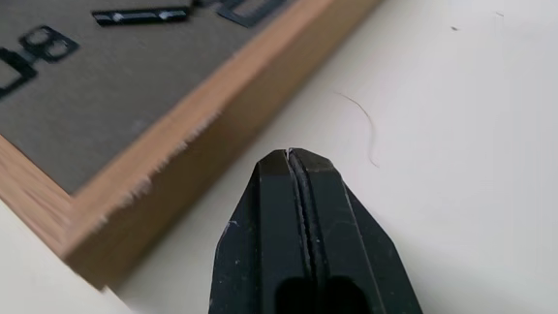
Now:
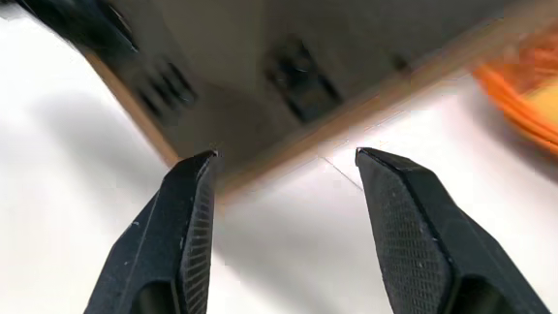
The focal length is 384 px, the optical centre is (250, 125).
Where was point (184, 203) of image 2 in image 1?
on the gripper
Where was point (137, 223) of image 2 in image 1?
on the gripper
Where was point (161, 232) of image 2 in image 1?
on the gripper
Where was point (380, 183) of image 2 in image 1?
on the gripper
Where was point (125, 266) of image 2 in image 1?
on the gripper
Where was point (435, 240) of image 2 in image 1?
on the gripper
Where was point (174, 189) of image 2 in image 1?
on the gripper
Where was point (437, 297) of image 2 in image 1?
on the gripper
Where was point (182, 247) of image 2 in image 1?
on the gripper
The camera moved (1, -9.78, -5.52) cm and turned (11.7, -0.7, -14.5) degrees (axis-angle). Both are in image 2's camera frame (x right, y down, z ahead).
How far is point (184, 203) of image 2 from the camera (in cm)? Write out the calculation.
Same point in image 1: it moves with the camera, so can't triangulate
Depth ≈ 7.0 cm
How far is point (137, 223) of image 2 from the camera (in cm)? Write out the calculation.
Same point in image 1: it moves with the camera, so can't triangulate
Depth ≈ 6.8 cm
